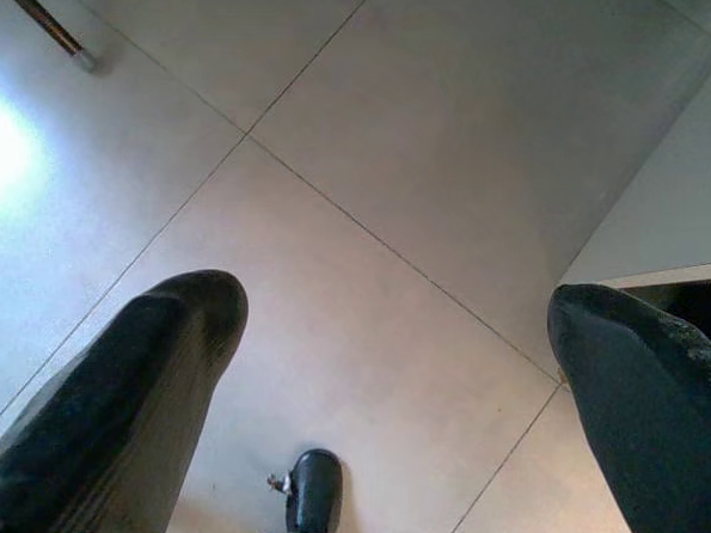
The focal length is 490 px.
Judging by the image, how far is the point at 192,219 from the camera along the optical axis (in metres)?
0.660

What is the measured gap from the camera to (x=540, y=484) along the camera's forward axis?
669 millimetres

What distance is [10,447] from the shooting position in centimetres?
5.4

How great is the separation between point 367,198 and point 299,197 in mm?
94

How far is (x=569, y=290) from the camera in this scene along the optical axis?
96 millimetres

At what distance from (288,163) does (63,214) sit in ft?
1.026

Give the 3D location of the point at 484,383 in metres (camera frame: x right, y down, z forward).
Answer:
(0.177, 0.160, 0.670)

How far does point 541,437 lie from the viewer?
67.1cm

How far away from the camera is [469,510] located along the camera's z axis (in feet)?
2.177

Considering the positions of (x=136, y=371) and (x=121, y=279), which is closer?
(x=136, y=371)

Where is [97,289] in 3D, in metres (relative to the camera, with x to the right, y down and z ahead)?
(-0.350, 0.031, 0.653)

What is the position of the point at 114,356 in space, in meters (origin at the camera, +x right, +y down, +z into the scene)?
(-0.032, 0.012, 0.063)

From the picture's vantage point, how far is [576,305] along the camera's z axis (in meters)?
0.090

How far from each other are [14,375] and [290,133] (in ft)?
1.622

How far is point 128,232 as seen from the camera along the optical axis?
0.656 meters

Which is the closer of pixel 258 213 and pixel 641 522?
pixel 641 522

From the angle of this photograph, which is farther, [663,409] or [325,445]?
[325,445]

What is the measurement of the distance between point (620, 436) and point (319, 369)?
596mm

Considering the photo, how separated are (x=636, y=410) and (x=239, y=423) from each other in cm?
62.8

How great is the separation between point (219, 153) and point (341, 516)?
1.705ft

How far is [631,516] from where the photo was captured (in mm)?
77
